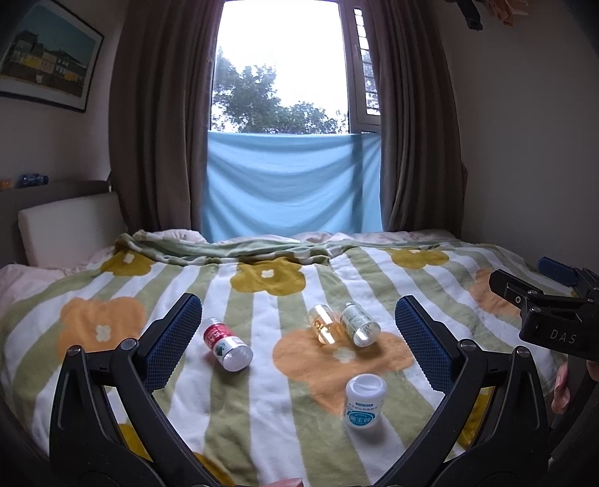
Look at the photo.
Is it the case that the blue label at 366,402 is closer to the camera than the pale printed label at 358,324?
Yes.
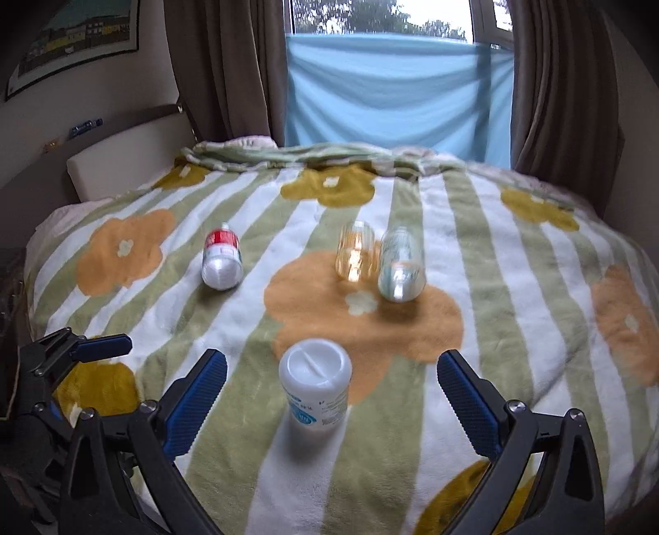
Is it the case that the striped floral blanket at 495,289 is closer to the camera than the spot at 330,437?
No.
